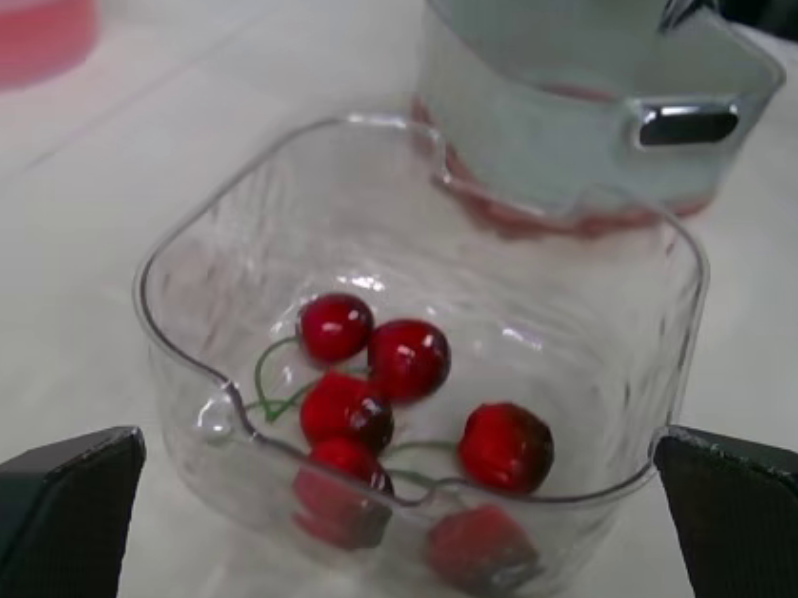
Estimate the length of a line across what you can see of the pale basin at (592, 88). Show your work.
Real size ≈ 17.4 cm
Edge pixels: (420, 109), (781, 67)
Size in pixels = √((781 - 420)² + (109 - 67)²) = 363 px
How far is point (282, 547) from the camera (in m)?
0.238
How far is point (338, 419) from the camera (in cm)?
24.8
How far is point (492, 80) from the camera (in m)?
0.322
